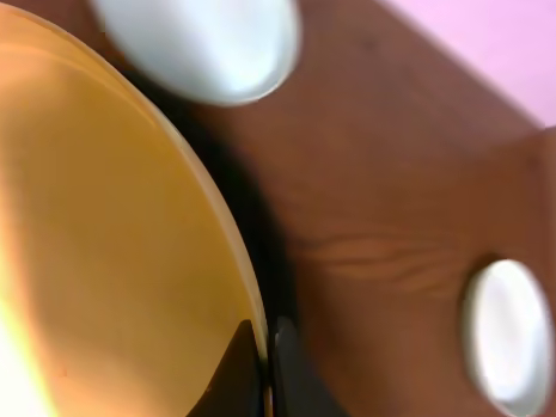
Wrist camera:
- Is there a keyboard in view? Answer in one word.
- No
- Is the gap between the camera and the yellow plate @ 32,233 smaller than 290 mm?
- Yes
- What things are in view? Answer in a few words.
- Yellowish round dish, two white objects, brown table, dark gripper tips
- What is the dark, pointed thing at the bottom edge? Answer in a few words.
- The gripper's fingers
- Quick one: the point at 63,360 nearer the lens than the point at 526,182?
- Yes
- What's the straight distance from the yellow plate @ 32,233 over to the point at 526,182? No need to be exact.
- ~698 mm
